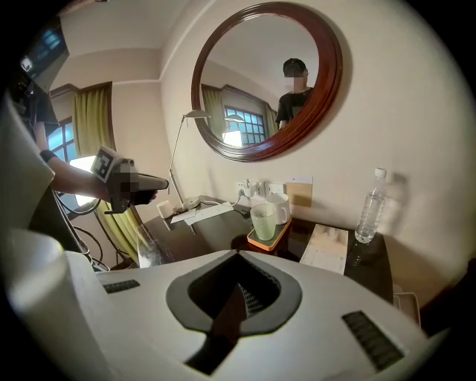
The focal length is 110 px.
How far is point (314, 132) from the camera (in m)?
0.290
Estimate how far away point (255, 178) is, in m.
0.519
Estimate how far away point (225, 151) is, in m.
0.547
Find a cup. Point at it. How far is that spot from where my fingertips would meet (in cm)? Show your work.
Where the fingertips would meet: pixel (233, 246), depth ~ 10.7 cm
Cup: pixel (262, 220), depth ~ 30.7 cm
Ahead = object depth - fingertip depth = 30.7 - 10.7 = 20.0 cm
Right of the fingertips ~ 6.8 cm
Down from the fingertips ~ 2.4 cm
Total distance = sqrt(ahead**2 + right**2 + down**2) = sqrt(20.0**2 + 6.8**2 + 2.4**2) = 21.3 cm
